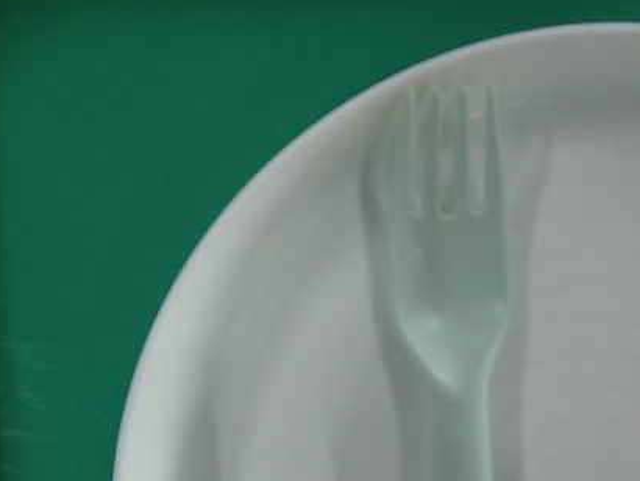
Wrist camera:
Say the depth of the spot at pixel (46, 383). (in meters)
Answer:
I'd estimate 0.159 meters.
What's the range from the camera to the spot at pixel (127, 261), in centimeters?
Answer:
15.7 centimeters or so.
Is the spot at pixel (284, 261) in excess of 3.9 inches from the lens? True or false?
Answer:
True.
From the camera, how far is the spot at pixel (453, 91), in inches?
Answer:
Somewhere near 5.4 inches.
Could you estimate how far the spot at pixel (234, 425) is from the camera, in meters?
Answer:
Depth: 0.146 meters.
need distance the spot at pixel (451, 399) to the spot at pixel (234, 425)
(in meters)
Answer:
My estimate is 0.044 meters.
